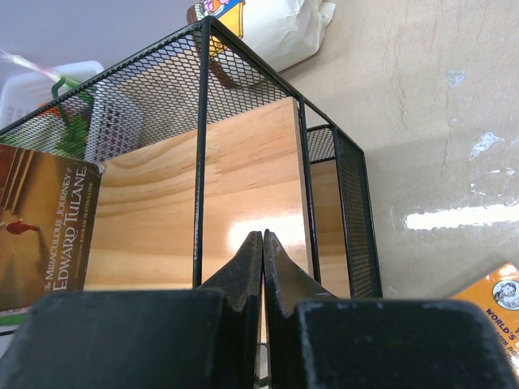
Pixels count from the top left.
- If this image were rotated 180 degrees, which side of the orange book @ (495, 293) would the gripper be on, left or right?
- right
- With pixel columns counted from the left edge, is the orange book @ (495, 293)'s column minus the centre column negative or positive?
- positive
